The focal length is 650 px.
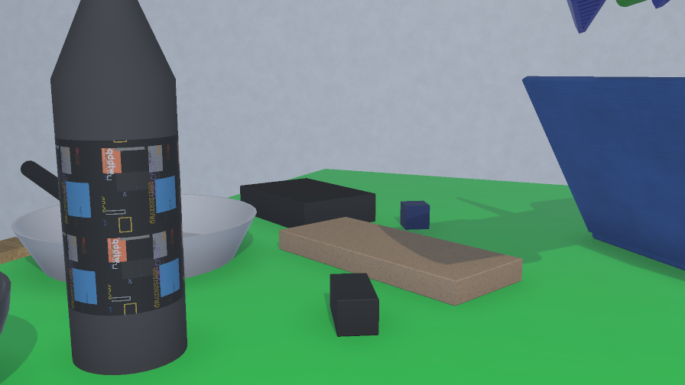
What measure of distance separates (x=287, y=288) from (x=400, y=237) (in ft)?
0.49

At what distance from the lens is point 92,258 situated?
0.40 meters

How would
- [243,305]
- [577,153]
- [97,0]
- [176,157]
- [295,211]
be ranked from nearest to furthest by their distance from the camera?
[97,0] < [176,157] < [243,305] < [577,153] < [295,211]

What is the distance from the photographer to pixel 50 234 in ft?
2.27

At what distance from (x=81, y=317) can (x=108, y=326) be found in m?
0.02

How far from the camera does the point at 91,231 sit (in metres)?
0.40

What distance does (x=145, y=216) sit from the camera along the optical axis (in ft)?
1.33

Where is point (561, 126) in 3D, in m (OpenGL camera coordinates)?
(0.231, 0.070, -0.686)

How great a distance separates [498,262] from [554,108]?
0.636 ft

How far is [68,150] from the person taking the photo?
394 millimetres

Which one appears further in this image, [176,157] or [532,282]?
[532,282]

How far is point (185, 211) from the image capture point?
2.558 ft

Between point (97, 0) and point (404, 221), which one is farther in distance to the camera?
point (404, 221)

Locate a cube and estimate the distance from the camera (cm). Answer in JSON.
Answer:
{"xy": [414, 215], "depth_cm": 80.0}

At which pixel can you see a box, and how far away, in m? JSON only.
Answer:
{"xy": [404, 259], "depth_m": 0.596}

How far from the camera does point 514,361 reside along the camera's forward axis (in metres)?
0.43

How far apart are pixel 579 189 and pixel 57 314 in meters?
0.54

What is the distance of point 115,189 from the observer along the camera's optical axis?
394 mm

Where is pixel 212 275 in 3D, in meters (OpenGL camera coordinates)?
(-0.124, -0.079, -0.620)
